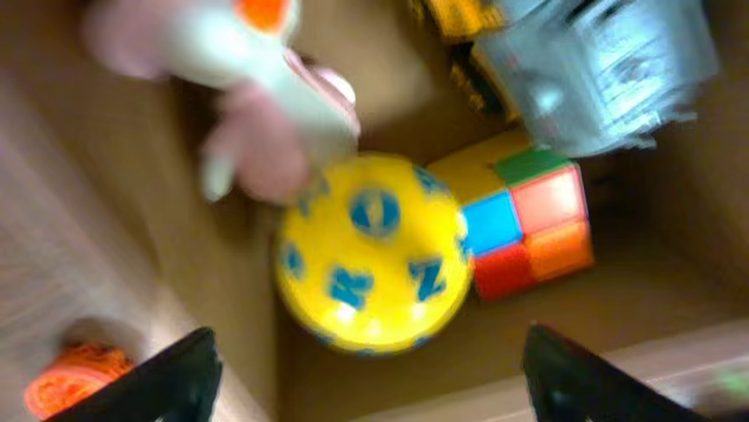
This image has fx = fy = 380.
Compared to the cube near (559, 250), is the yellow ball more to the left or to the right in this photo? left
In this wrist photo, which way must the small orange ridged toy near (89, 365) be shifted sideways to sit at the horizontal centre? right
Would carrying the small orange ridged toy to the cube near (559, 250) move it farther from the camera or closer to the camera? closer
hey, quick one: if someone slid the yellow ball over to the small orange ridged toy, would it be getting closer to the camera or farther from it? farther
